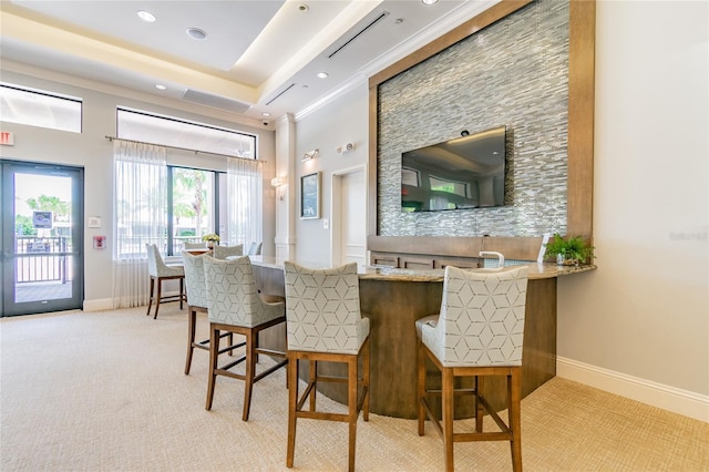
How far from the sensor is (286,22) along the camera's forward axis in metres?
4.00

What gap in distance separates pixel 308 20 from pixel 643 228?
4017mm

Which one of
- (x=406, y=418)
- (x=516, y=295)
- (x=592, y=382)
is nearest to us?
(x=516, y=295)

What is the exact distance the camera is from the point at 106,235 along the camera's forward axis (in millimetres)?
5074

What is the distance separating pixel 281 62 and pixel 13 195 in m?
4.24

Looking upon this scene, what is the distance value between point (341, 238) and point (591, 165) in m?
3.63

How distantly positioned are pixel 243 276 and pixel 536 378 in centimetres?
235

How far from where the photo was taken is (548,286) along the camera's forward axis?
104 inches

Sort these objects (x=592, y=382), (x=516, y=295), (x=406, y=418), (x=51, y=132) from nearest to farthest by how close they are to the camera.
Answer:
(x=516, y=295), (x=406, y=418), (x=592, y=382), (x=51, y=132)

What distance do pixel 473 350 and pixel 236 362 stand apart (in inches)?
67.7

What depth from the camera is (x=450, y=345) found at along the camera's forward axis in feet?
5.15

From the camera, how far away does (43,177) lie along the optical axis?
4.73 metres

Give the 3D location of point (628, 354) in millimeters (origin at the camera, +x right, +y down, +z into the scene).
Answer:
(2016, 867, 2367)

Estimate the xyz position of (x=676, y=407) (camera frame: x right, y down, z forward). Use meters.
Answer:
(2.15, 1.14, 2.15)

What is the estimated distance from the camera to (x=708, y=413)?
80.1 inches

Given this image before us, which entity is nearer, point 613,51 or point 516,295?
point 516,295

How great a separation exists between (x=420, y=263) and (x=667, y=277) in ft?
6.96

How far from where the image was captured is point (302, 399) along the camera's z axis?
1.79 m

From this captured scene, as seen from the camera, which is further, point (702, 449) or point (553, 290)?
point (553, 290)

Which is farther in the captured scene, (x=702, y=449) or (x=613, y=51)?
(x=613, y=51)

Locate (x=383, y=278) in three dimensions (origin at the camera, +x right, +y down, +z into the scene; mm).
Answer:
(172, 250, 1884)

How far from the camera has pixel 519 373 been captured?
159 centimetres

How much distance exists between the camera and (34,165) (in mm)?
4645
